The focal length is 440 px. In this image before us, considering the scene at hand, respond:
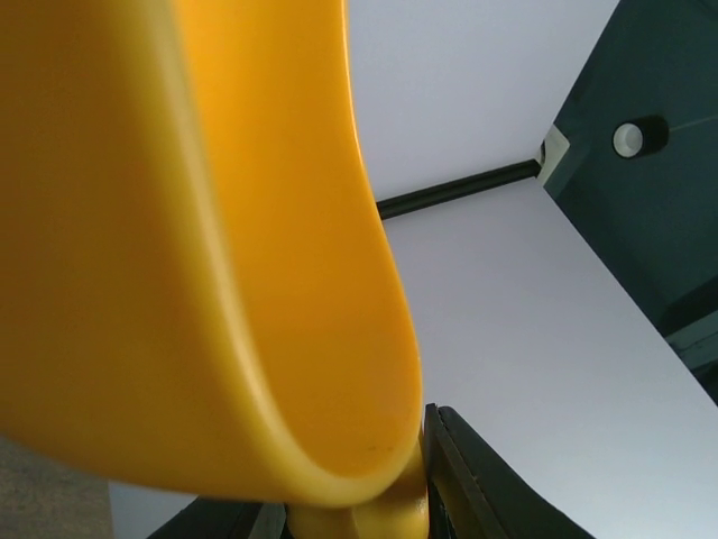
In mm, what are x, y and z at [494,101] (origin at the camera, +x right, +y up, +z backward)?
(235, 309, -786)

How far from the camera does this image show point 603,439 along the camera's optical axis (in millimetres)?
706

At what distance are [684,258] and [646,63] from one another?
3.551 feet

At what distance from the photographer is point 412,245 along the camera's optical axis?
87.7 centimetres

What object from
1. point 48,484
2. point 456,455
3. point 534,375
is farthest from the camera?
point 534,375

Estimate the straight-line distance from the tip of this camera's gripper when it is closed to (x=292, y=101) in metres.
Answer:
0.100

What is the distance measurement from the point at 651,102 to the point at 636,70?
0.636ft

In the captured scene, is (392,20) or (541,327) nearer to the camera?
(392,20)

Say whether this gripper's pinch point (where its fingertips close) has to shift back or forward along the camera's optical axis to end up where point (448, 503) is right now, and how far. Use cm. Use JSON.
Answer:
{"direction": "back", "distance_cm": 1.8}

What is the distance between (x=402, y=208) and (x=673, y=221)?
2254 millimetres

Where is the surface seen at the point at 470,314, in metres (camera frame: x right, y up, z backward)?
(0.196, -0.076, -0.808)

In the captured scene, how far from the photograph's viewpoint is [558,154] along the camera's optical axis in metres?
2.642

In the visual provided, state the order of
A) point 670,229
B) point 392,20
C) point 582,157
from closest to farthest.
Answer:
point 392,20, point 670,229, point 582,157

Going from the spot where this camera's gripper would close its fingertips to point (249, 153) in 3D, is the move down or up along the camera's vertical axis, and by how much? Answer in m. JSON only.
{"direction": "up", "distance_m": 0.071}

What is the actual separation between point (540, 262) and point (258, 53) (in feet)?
2.772

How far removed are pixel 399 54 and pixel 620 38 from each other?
7.874 ft

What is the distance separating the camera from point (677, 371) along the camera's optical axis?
77.6cm

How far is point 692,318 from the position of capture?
2536 mm

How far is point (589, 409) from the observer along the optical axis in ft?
2.397

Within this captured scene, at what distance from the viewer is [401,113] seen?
72.2 centimetres

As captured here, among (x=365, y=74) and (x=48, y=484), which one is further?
(x=365, y=74)

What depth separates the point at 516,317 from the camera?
81.2cm

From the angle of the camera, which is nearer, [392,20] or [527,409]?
[392,20]

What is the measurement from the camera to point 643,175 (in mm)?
2485

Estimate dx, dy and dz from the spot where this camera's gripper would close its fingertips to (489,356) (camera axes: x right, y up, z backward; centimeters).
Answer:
(22.0, -11.1, -67.3)

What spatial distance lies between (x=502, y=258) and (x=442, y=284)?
0.470ft

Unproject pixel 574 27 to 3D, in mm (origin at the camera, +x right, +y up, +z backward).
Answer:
(348, 404, -715)
